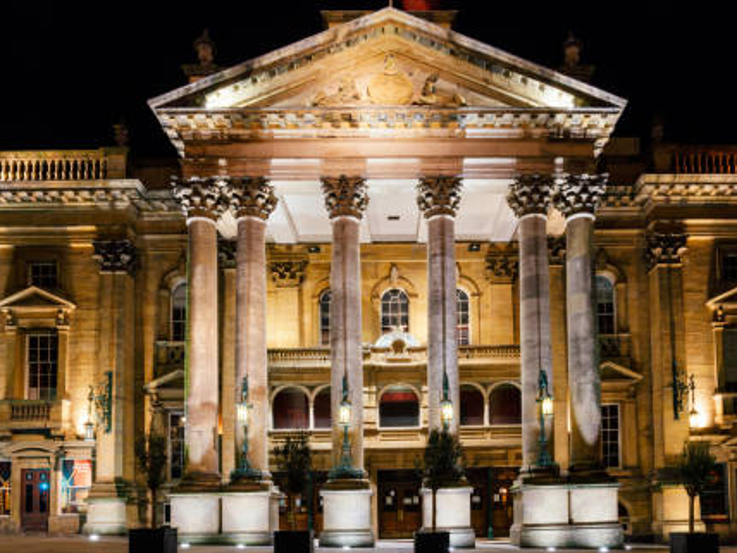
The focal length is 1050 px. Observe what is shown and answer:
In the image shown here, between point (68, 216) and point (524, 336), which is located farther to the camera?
point (68, 216)

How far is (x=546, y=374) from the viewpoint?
111ft

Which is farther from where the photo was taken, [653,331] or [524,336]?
[653,331]

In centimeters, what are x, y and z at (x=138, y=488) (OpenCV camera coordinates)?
(-862, 794, 3959)

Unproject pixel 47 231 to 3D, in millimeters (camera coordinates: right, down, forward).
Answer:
(-12538, -1754, 41051)

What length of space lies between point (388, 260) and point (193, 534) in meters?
15.3

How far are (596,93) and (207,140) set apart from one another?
13.2m

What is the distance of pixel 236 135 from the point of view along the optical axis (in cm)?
3546

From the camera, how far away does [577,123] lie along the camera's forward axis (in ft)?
115

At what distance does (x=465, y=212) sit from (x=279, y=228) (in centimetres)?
740

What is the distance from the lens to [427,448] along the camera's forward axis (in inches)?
1156

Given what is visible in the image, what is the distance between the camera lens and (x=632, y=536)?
128 feet

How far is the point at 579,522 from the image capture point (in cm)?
3239

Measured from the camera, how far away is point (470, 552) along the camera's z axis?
3084 centimetres

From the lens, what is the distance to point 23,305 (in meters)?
40.4

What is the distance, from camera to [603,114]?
1368 inches

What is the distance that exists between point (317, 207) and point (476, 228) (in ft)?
22.9

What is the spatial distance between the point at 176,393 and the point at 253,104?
12.2m

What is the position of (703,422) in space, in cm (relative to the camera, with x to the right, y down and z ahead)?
(1270, 555, 3956)

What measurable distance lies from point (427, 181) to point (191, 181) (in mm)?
7978
